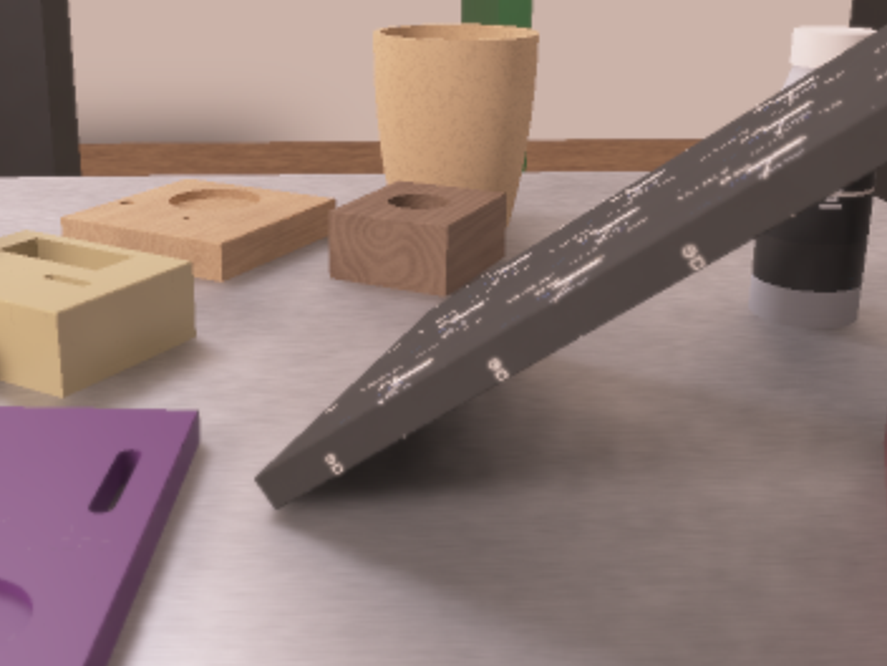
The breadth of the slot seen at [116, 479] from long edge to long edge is 7 mm.
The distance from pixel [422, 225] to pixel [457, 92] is 93 mm.
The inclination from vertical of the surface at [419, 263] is 0 degrees.
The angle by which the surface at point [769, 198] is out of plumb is 0 degrees.
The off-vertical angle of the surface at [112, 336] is 0 degrees.
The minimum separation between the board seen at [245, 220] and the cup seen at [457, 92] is 30 mm.
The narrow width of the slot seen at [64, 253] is 21 mm.
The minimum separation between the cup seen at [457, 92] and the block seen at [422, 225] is 11 mm.
